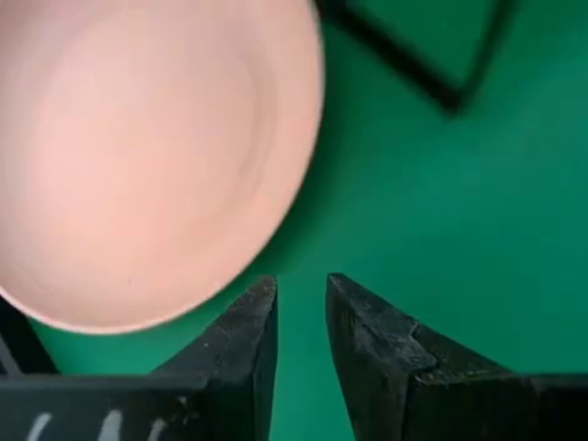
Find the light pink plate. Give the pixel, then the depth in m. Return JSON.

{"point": [124, 154], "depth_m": 0.202}

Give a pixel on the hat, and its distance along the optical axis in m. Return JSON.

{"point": null, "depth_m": null}

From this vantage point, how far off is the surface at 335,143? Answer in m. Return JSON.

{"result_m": 0.179}

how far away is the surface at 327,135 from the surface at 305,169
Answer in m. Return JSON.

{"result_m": 0.025}

